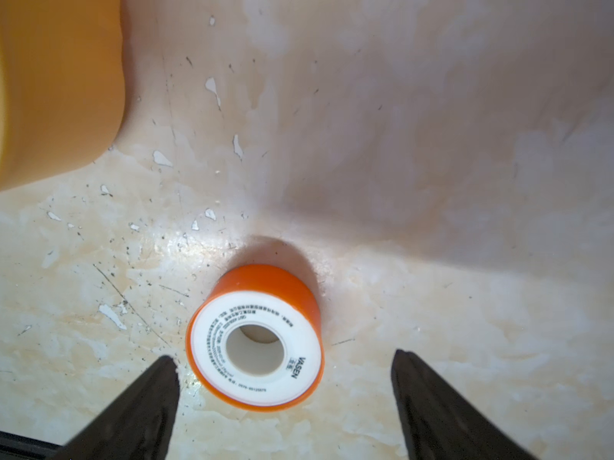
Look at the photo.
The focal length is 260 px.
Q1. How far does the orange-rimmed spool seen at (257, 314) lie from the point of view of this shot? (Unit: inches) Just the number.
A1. 5.1

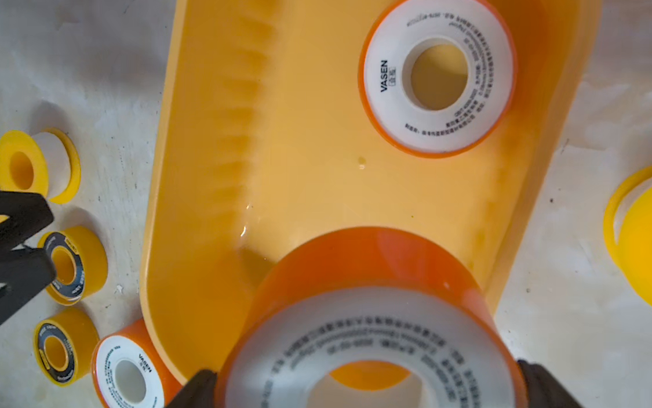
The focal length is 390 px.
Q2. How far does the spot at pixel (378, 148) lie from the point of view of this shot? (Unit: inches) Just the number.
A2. 8.4

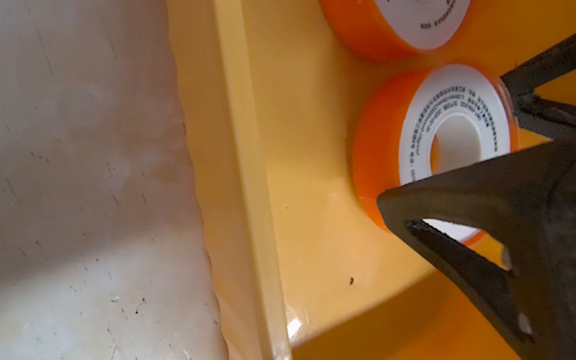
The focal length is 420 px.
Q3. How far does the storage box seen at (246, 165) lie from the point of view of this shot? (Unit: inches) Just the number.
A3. 3.2

